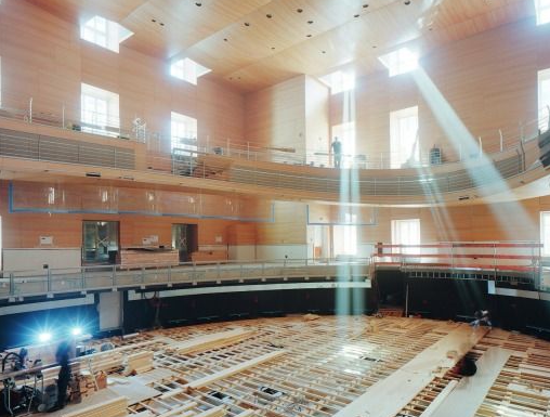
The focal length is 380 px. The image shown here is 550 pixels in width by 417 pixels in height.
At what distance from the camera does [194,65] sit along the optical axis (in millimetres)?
21780

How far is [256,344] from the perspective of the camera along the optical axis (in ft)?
35.3

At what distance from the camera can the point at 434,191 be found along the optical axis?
16886 mm

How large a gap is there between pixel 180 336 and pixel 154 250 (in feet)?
20.7

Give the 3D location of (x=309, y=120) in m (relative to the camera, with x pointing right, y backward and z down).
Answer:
(2.08, -22.00, -5.16)

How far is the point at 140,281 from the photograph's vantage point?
1276cm

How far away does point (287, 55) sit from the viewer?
2013cm

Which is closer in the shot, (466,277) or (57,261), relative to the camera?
(466,277)

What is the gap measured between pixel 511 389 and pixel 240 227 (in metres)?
16.1

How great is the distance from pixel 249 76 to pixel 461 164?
42.6 feet

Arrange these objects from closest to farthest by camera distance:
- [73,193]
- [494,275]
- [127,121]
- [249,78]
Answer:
[494,275] → [73,193] → [127,121] → [249,78]

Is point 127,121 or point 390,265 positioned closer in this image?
point 390,265

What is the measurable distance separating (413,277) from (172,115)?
48.2ft

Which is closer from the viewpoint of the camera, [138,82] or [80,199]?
[80,199]

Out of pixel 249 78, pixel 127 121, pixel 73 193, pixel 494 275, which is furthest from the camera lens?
pixel 249 78

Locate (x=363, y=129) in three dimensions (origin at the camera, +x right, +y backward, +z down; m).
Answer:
(5.20, -21.59, -4.62)

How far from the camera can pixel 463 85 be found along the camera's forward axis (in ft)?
58.3

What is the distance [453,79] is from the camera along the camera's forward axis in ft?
59.6

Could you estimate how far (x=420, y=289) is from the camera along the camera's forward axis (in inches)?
559

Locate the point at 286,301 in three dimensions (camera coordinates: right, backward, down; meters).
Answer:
(0.51, -15.10, 3.64)

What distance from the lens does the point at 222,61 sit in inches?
823

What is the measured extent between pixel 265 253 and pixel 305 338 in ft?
34.6

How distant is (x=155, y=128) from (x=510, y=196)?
17.0m
